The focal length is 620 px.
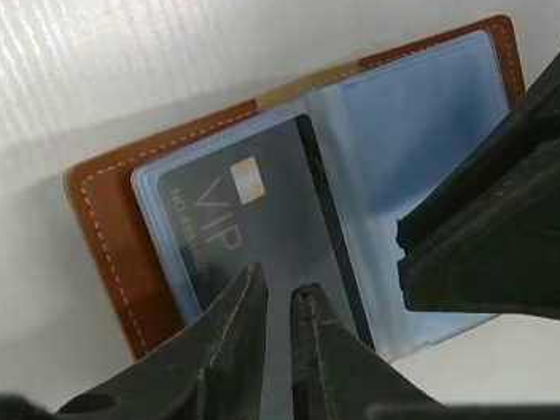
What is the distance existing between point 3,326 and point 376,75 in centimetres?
12.8

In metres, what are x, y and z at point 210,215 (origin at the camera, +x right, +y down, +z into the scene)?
(-0.019, 0.002, 0.170)

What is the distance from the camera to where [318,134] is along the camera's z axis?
0.18 meters

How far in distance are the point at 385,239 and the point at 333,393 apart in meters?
0.12

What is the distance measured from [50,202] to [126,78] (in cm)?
3.9

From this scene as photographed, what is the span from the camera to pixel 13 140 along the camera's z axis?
0.16m

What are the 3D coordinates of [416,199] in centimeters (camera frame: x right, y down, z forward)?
(4.4, -0.3, 20.0)

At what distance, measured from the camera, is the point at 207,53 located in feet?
0.59

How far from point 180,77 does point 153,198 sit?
0.123 feet

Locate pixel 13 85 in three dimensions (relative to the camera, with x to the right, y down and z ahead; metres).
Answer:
(-0.068, -0.032, 0.160)

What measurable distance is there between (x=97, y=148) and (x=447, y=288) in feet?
0.33

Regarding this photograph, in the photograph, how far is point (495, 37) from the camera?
0.21m

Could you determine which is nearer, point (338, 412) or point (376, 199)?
point (338, 412)

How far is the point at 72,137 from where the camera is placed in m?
0.17

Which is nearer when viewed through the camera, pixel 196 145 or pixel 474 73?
pixel 196 145

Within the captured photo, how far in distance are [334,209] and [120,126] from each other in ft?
0.22

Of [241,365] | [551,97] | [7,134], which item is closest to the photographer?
[241,365]

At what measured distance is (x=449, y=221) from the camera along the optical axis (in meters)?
0.15

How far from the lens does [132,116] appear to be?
173 mm

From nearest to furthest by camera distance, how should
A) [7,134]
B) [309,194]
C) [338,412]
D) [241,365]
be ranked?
[338,412] → [241,365] → [7,134] → [309,194]

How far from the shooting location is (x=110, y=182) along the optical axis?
6.54 inches

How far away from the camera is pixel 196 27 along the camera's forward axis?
0.18 metres

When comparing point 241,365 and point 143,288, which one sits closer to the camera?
point 241,365
